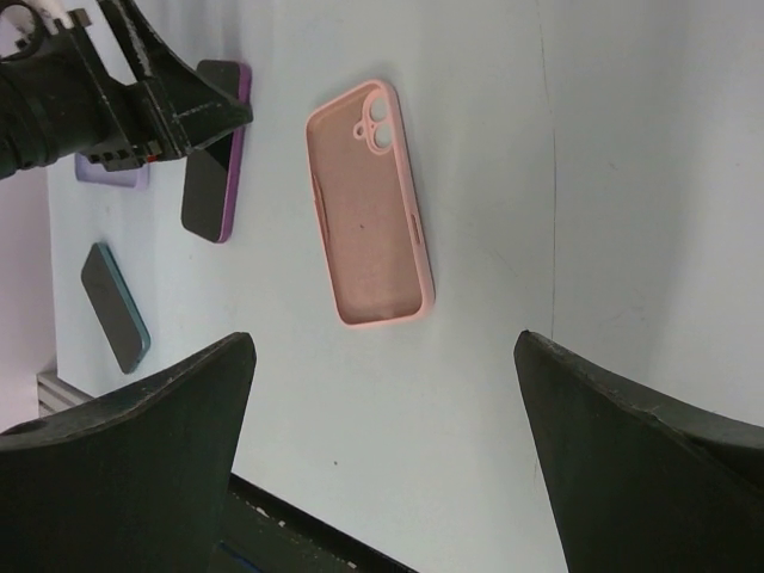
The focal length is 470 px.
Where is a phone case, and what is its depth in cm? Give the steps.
Pixel: (367, 211)
Edge pixels: (345, 94), (389, 321)
Size in the image = √((389 - 345)² + (321 - 94)²) = 231 px
Actual size ≈ 15.3 cm
Depth = focal length · actual size / size in the image = 470 · 15.3 / 231 = 31.1 cm
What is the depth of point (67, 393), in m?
0.63
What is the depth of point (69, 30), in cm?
28.0
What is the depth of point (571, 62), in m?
0.23
